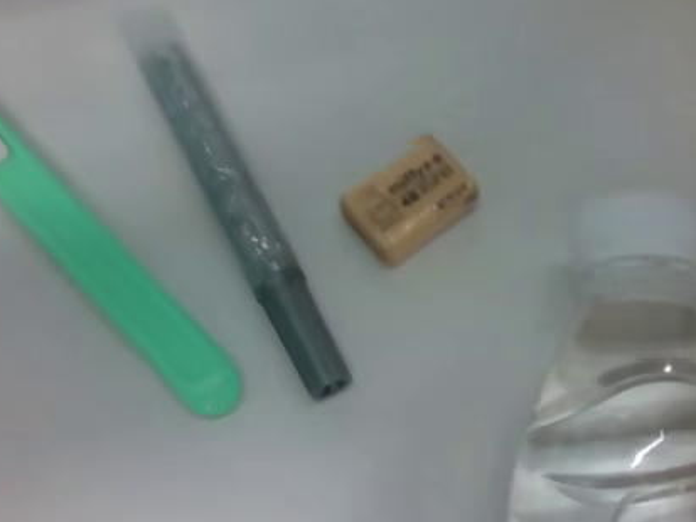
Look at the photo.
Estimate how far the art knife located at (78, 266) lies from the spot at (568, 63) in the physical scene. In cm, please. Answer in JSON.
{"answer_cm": 14.8}
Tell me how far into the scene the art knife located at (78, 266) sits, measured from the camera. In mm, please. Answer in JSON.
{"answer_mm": 265}
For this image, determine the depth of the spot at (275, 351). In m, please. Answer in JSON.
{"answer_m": 0.263}
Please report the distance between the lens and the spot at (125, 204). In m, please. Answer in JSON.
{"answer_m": 0.280}
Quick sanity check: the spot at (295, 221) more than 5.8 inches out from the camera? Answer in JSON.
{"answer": true}
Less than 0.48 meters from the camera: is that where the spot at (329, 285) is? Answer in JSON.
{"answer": true}
